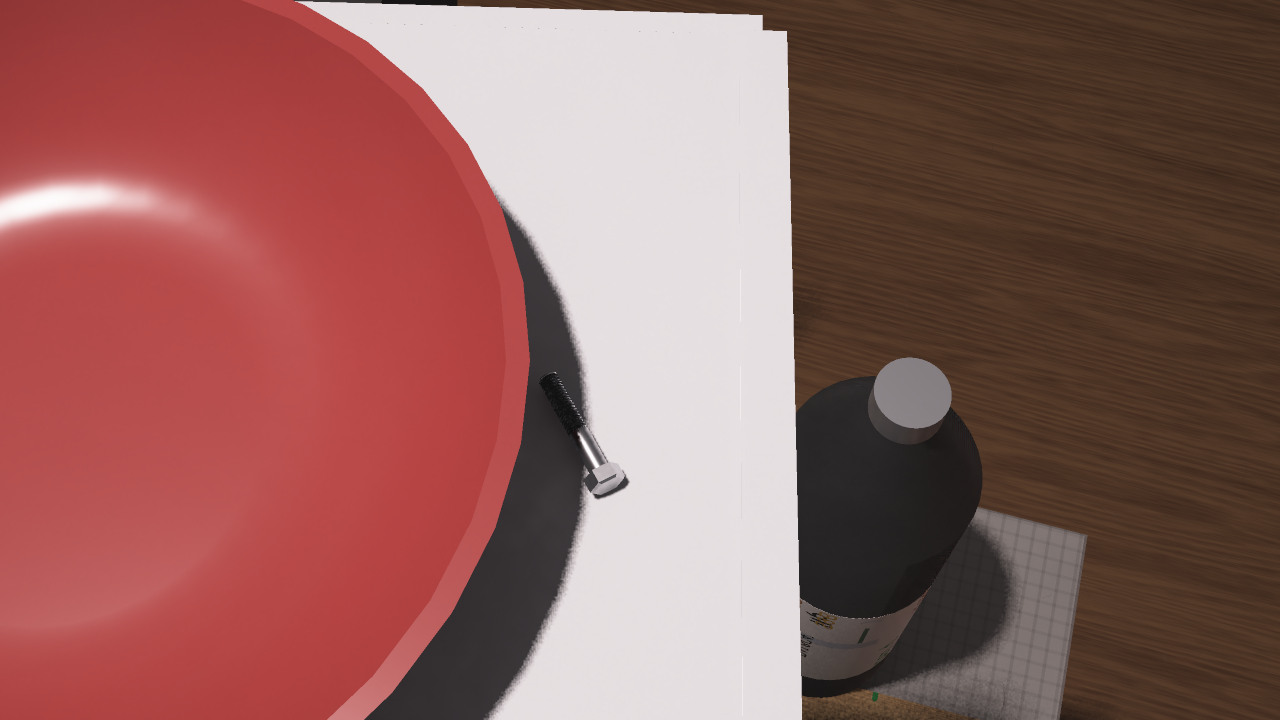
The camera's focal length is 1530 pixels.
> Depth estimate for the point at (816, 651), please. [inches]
30.3 inches
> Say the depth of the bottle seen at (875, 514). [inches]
24.6 inches
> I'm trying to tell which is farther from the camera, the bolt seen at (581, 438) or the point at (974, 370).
The point at (974, 370)
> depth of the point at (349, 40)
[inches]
8.4 inches
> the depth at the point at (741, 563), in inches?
8.2 inches
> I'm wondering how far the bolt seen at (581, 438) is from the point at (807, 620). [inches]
21.3 inches
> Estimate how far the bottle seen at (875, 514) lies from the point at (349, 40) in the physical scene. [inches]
17.5 inches
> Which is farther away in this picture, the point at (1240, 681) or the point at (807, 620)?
The point at (1240, 681)
